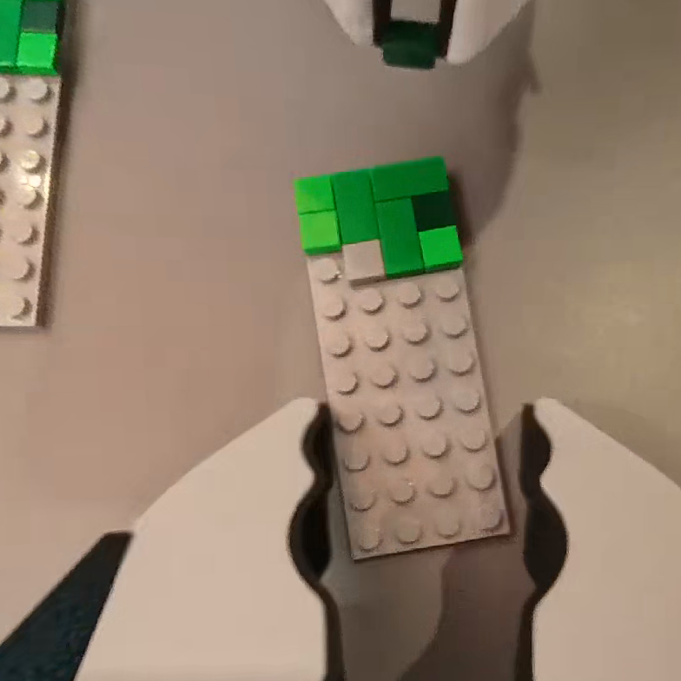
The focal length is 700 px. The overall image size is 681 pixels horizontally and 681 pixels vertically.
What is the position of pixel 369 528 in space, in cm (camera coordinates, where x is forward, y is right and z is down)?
(13.8, 0.6, 4.0)

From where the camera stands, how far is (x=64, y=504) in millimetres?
149

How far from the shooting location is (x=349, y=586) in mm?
137

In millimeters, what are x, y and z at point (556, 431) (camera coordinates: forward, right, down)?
(111, 36, 16)

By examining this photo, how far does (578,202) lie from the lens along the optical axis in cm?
15.5

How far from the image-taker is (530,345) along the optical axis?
0.483 feet

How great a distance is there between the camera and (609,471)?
0.328 feet

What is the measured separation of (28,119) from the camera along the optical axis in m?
0.171

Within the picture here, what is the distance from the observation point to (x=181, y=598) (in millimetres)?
82

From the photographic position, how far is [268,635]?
75 mm

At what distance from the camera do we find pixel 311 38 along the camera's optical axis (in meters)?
0.174
